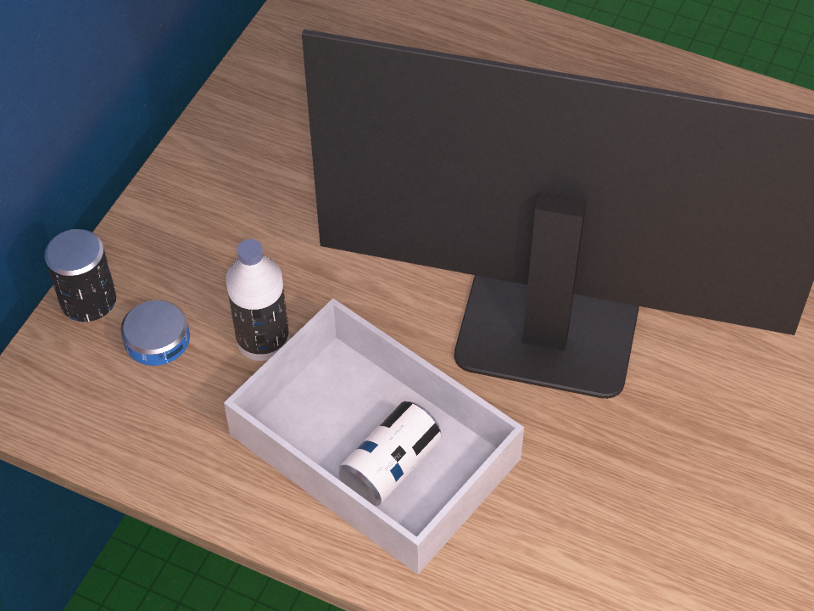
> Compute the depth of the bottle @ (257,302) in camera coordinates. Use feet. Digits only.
6.0
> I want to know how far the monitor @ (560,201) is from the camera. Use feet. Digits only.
5.7
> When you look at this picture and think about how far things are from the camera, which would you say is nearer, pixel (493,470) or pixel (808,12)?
pixel (493,470)
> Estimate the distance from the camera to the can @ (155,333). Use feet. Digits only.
6.3
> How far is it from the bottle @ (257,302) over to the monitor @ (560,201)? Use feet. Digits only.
1.3
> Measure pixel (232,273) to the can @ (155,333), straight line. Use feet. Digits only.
0.5
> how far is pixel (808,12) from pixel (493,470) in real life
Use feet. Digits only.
6.5
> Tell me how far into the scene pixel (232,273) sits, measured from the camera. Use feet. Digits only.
6.0
